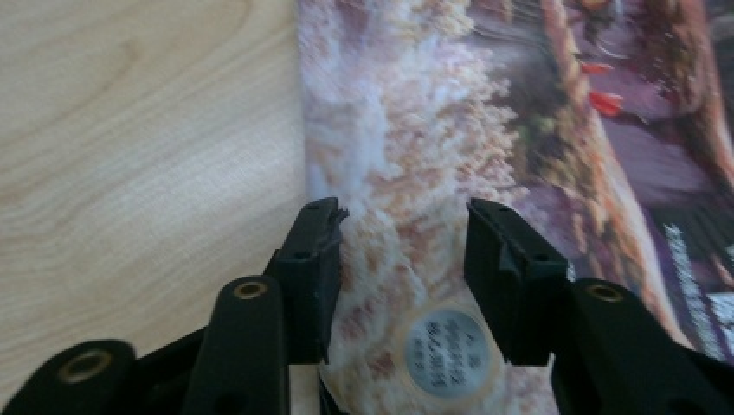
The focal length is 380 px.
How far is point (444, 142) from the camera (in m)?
0.110
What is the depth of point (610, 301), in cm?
6.3
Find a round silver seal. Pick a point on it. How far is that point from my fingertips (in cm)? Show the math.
Where the fingertips would meet: pixel (401, 229), depth ~ 11.2 cm
Round silver seal: pixel (447, 346), depth ~ 9.4 cm
Ahead = object depth - fingertip depth = 9.4 - 11.2 = -1.8 cm
Right of the fingertips ~ 1.0 cm
Down from the fingertips ~ 2.8 cm
Straight-line distance = sqrt(ahead**2 + right**2 + down**2) = sqrt((-1.8)**2 + 1.0**2 + 2.8**2) = 3.5 cm
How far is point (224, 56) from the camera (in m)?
0.125
